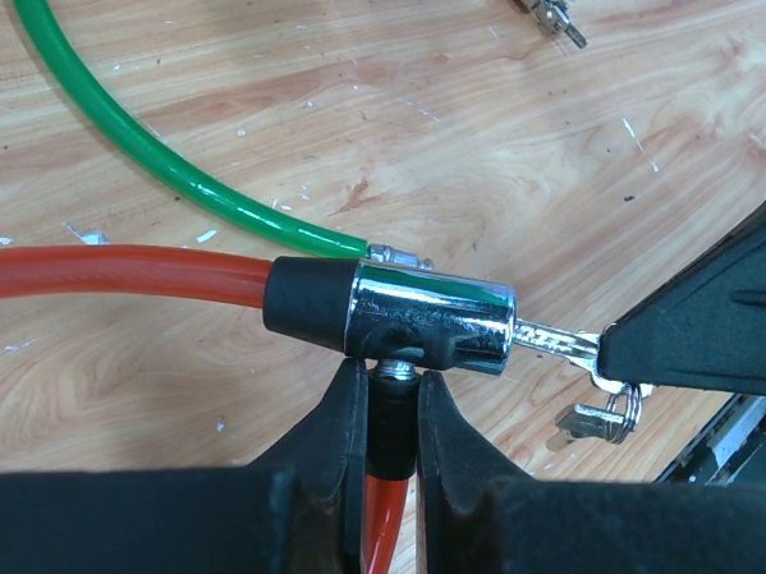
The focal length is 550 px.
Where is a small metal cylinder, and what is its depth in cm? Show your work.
Location: (431, 320)
Opposite edges: (349, 307), (511, 331)
Span in the image = sqrt((511 - 349)^2 + (331 - 307)^2) = 164 px
Actual span: about 3.8 cm
Depth = focal length * actual span / span in the image = 550 * 3.8 / 164 = 12.7 cm
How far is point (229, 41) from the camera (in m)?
0.259
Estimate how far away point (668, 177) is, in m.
0.373
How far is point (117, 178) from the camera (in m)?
0.220
